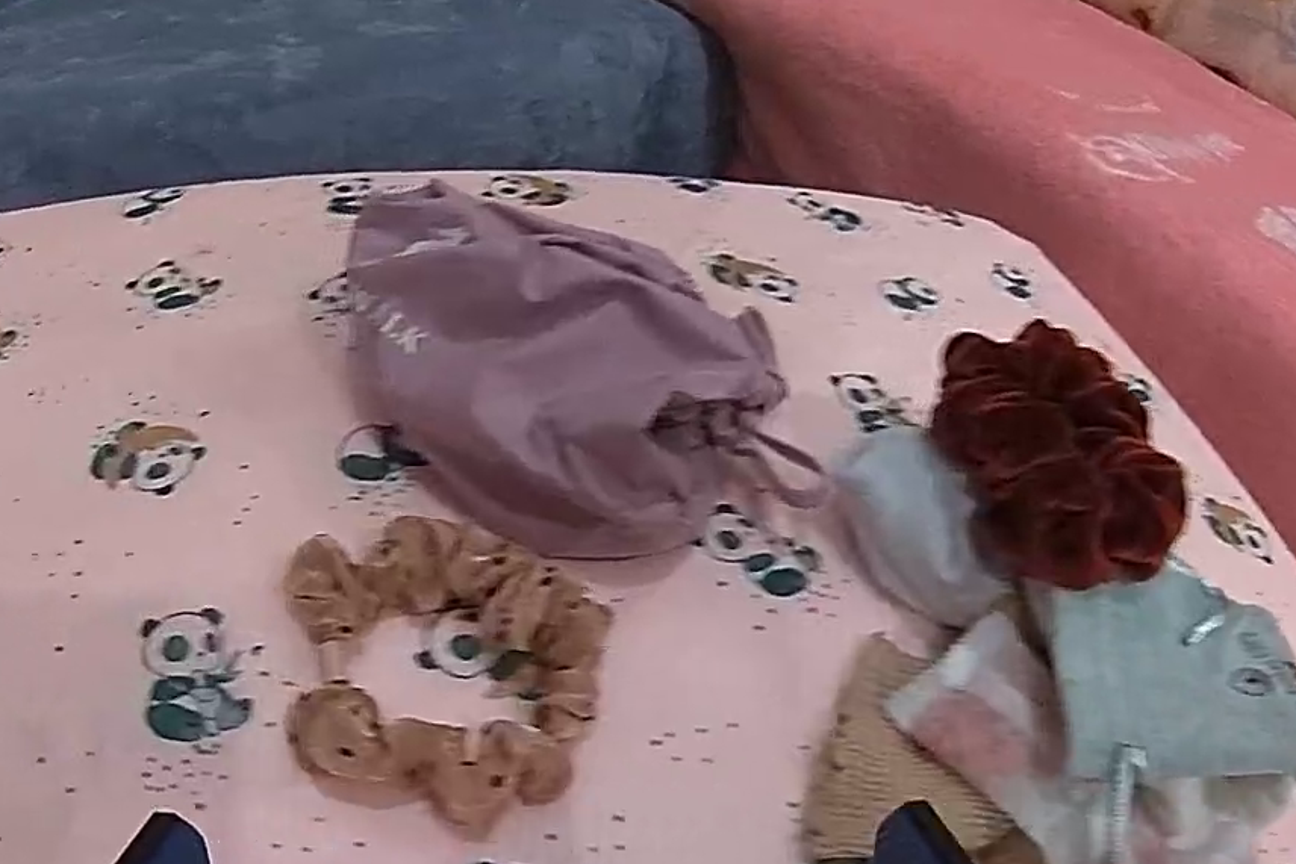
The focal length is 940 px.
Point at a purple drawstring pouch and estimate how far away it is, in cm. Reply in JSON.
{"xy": [538, 371], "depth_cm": 21.5}
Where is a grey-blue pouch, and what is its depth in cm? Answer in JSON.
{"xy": [1174, 690], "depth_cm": 17.8}
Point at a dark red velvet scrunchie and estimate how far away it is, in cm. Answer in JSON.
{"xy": [1051, 465], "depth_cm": 19.1}
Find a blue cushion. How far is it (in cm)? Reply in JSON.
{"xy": [218, 71], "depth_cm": 45.5}
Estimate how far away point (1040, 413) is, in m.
0.199
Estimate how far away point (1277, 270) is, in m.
0.361
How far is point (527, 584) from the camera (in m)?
0.209
